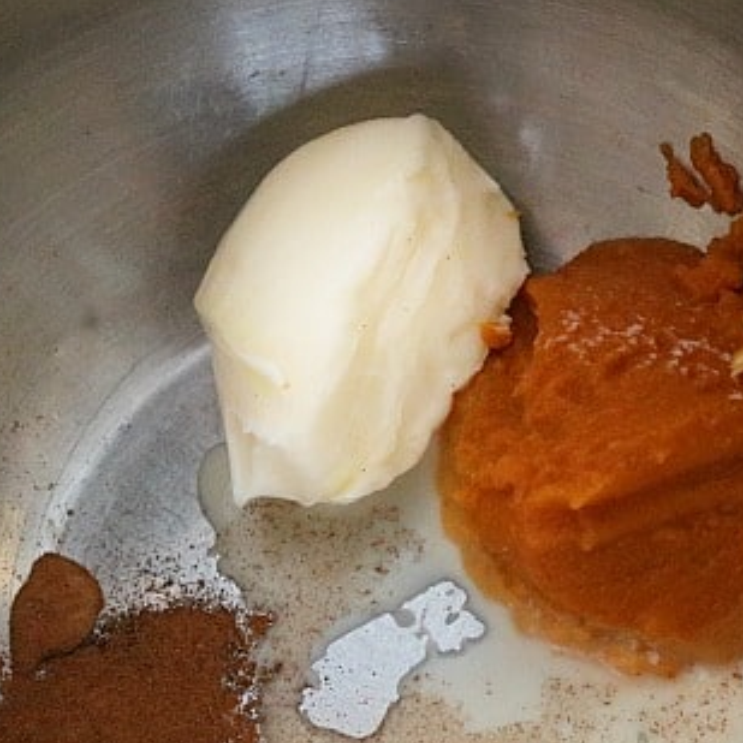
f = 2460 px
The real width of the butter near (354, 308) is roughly 5.0 cm.
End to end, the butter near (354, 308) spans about 7.2 cm.
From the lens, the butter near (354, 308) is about 42.4 cm away.
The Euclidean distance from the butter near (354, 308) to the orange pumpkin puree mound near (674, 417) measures 5.9 cm.
